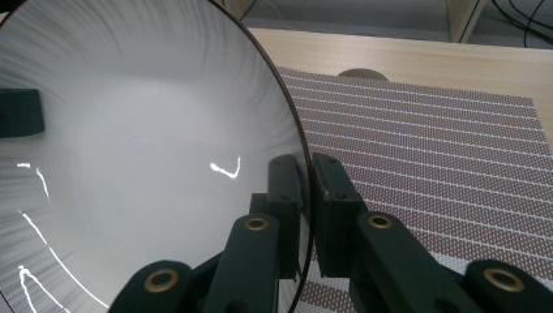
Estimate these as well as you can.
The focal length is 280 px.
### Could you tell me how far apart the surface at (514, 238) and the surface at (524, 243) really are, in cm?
0.5 centimeters

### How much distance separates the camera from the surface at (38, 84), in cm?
14.1 centimeters

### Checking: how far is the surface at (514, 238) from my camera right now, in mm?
164 millimeters

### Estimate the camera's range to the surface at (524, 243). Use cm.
16.2 centimeters

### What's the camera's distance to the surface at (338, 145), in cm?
21.8 centimeters

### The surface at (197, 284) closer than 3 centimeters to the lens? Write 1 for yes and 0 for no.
0

